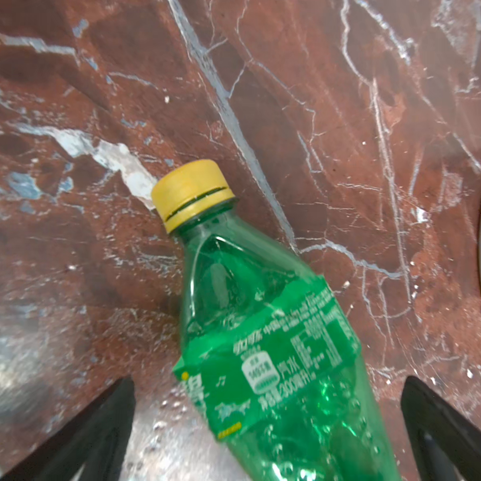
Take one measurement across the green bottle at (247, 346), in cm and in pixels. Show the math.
Actual span: about 6.4 cm
Edge pixels: (182, 384), (334, 298)
Apparent span = sqrt((334 - 182)^2 + (384 - 298)^2) = 175 px
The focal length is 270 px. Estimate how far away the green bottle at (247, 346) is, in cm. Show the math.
Depth = focal length * actual span / apparent span = 270 * 6.4 / 175 = 9.9 cm
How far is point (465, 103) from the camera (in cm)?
21.7
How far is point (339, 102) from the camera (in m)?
0.164
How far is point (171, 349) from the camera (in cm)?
12.1
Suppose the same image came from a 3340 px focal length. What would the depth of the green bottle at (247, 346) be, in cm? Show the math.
Depth = focal length * actual span / apparent span = 3340 * 6.4 / 175 = 122.1 cm
